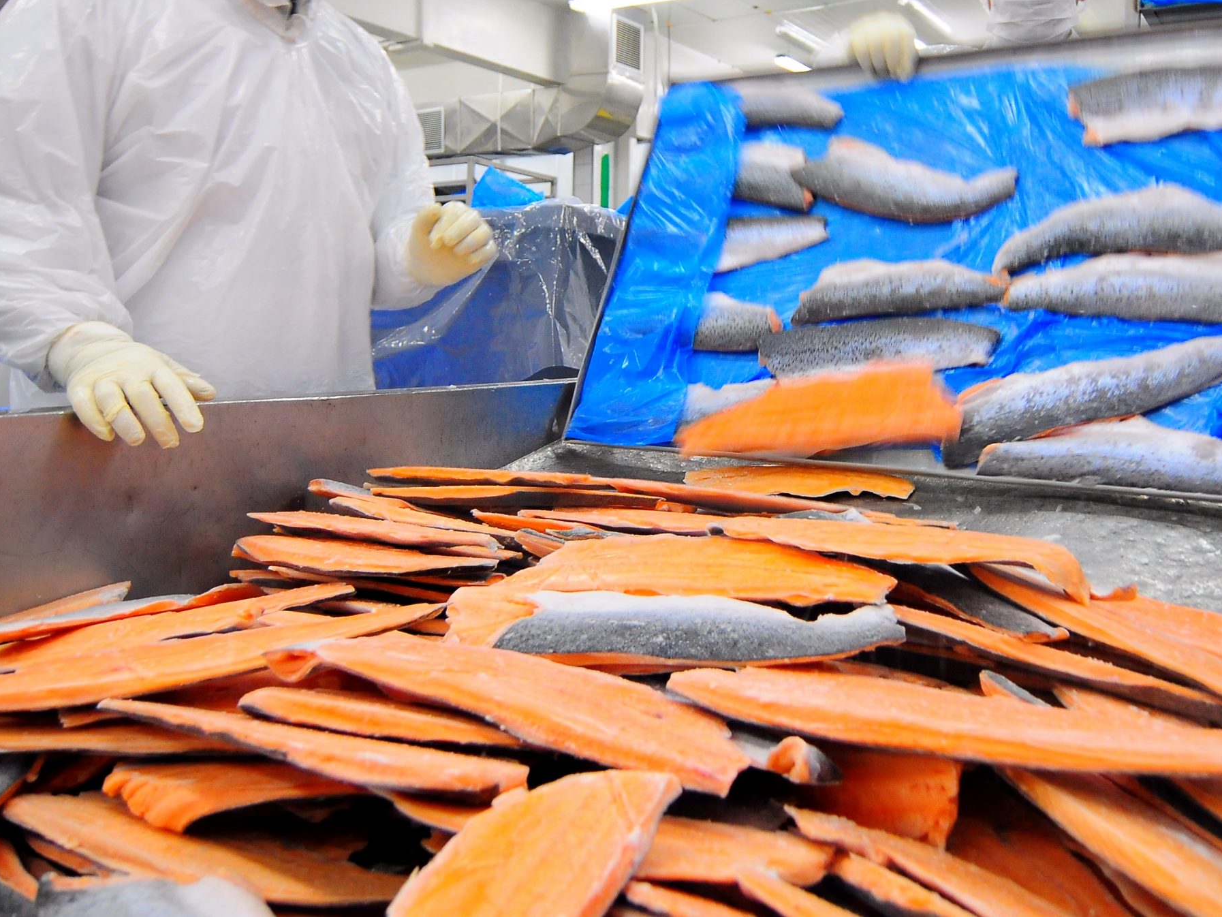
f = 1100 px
Determine the distance from the latex glove at (125,385) to the blue plastic liner at (1050,180). I need it in metres. Answer: About 1.17 m
Does the latex glove at (125,385) fit in 0.06 m of space side to side? (Y/N) Answer: N
Now determine: the blue plastic liner at (1050,180) or the latex glove at (125,385), which is farther from the camera? Answer: The blue plastic liner
